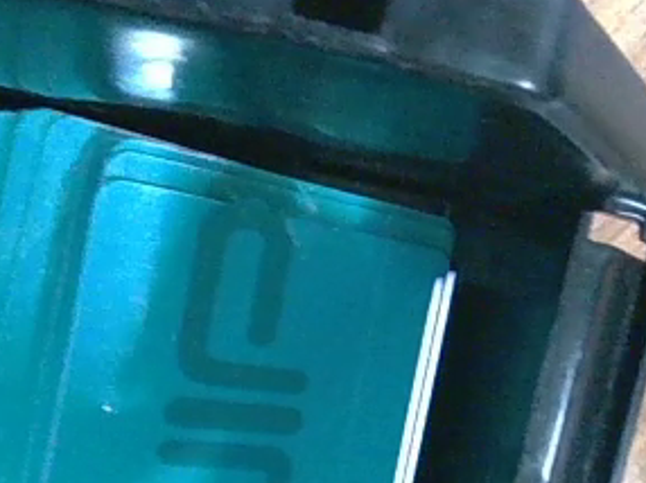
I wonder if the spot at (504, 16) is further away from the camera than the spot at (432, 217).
No.
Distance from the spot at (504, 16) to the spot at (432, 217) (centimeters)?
5.7 centimeters.
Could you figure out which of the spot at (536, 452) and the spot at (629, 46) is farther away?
The spot at (629, 46).
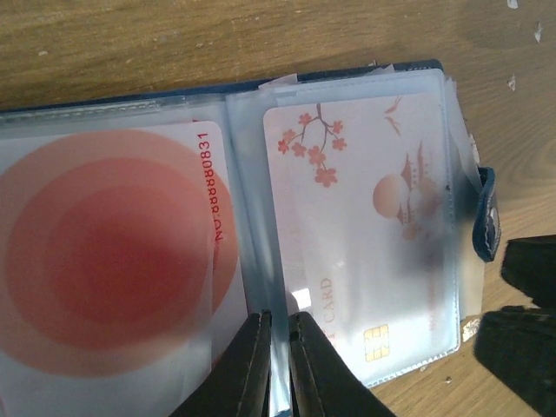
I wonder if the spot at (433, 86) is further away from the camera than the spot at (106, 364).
Yes.
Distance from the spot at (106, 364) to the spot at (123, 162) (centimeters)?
4.5 centimeters.
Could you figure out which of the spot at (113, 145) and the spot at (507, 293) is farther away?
The spot at (507, 293).
